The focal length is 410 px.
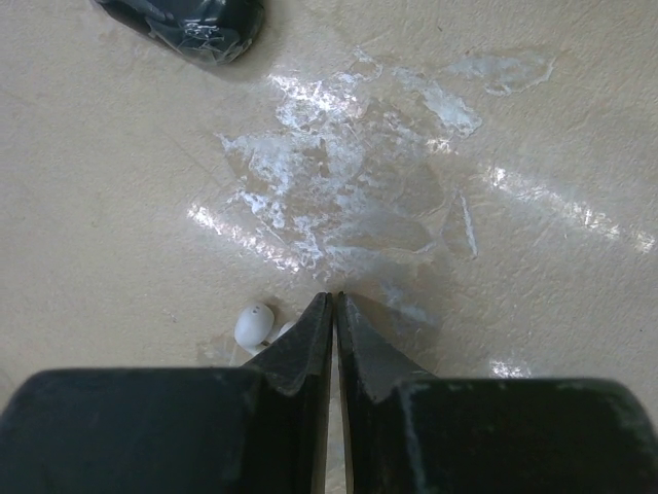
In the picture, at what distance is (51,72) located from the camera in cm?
16.5

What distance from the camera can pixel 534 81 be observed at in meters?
0.127

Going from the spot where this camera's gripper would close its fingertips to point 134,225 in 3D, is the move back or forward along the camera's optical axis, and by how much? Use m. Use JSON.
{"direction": "forward", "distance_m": 0.018}

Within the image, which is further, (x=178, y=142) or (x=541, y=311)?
(x=178, y=142)

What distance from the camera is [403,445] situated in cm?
3.1

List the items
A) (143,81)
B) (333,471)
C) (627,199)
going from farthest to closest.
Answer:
(143,81), (627,199), (333,471)

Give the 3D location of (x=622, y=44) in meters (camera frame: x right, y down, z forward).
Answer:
(0.086, -0.063, 0.121)

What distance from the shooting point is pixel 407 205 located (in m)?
0.142

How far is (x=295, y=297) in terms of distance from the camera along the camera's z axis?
15.7 cm

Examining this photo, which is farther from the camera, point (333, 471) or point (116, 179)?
point (116, 179)

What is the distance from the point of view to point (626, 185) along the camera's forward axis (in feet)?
0.414

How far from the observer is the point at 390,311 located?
14.9cm

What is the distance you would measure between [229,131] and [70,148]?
74 millimetres

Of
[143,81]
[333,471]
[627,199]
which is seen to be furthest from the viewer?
[143,81]

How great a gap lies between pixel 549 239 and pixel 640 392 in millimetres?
60

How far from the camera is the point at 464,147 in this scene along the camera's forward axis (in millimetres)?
135

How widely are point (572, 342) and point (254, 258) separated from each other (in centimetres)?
11.8

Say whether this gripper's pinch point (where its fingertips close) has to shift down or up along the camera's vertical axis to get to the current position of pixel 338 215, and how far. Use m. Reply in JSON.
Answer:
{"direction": "up", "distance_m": 0.032}

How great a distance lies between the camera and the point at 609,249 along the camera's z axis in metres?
0.130

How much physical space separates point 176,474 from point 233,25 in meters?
0.134

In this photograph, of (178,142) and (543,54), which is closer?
(543,54)

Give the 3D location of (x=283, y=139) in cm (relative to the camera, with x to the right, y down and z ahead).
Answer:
(-2.0, -4.2, 14.8)

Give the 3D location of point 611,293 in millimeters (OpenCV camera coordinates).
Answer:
(90, 13, 132)

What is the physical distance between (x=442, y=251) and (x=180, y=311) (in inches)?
4.30

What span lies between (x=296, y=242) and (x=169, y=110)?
72 millimetres

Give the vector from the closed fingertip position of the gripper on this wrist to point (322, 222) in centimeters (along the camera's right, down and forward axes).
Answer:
(-0.4, -2.9, 0.0)

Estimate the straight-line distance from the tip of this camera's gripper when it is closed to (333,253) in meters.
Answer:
0.018
